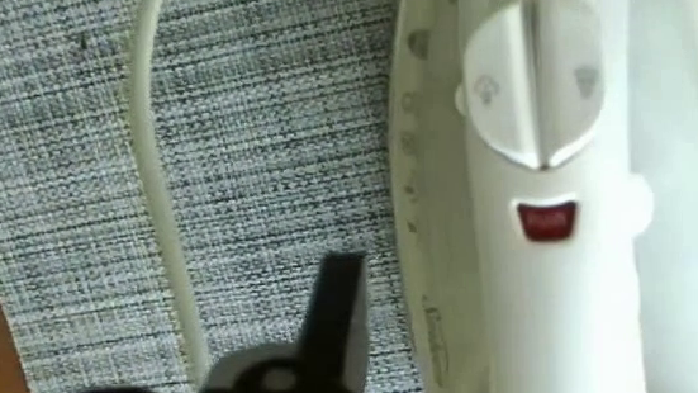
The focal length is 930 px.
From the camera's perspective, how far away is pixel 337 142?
1.065 ft

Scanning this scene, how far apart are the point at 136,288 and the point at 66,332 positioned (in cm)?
3.7

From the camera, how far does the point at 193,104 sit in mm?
334

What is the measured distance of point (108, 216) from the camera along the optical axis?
35.6cm

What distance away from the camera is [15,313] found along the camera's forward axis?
1.245 feet

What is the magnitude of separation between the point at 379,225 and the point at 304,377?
213mm

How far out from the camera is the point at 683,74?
24.7 centimetres

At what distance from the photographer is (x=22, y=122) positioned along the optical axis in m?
0.35

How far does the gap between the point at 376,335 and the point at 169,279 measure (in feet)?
0.26

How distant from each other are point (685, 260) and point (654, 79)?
5.3 centimetres

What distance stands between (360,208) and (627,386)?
0.15 metres

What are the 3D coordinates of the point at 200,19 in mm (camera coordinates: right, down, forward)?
(-50, -61, 324)

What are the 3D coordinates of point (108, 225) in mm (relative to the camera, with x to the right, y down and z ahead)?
(-88, 10, 357)

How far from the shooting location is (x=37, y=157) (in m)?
0.36

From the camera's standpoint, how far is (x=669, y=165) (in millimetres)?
251

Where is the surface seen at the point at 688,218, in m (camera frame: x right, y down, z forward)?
(0.096, 0.006, 0.254)

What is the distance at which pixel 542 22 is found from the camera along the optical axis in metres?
0.18
